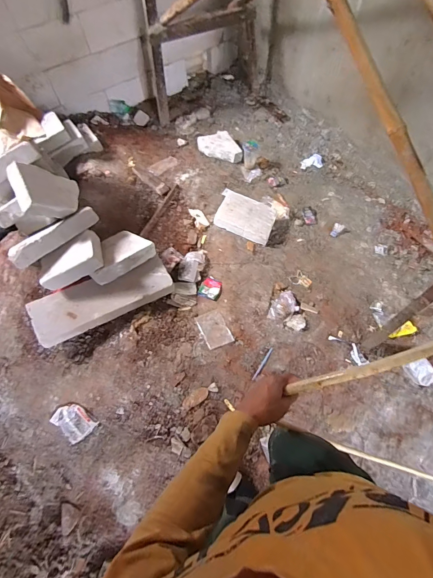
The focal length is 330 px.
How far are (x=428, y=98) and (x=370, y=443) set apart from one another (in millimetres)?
1492

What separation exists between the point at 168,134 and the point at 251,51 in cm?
70.7

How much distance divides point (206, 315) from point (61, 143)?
117.6cm

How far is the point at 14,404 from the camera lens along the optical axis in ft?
4.34

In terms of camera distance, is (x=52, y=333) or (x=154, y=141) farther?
(x=154, y=141)

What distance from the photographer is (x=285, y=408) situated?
535 millimetres

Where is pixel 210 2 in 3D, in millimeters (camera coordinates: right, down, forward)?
(-34, -1723, 1979)

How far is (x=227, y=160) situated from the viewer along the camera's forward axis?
1.95 meters

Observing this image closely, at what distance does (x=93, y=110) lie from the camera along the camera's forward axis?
2068 millimetres

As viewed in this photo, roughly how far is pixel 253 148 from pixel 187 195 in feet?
1.53

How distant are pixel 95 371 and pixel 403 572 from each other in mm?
1316

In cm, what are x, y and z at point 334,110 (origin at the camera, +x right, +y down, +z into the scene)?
(67.4, -101.7, 187.0)

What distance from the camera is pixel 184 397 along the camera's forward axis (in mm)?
1338

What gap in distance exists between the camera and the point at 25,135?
4.476ft

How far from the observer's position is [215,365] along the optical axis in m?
1.39

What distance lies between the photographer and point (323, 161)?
1885 millimetres

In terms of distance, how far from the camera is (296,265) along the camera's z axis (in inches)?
64.13

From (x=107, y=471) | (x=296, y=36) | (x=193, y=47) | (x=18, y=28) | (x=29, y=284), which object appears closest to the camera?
(x=107, y=471)

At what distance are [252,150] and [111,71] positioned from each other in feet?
3.20

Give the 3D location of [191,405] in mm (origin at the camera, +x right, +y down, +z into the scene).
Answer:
(-101, 468, 1327)

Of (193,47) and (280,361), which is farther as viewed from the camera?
(193,47)

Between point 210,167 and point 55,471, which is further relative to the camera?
point 210,167

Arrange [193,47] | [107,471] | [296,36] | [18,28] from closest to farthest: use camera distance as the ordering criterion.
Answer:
[107,471] → [18,28] → [296,36] → [193,47]
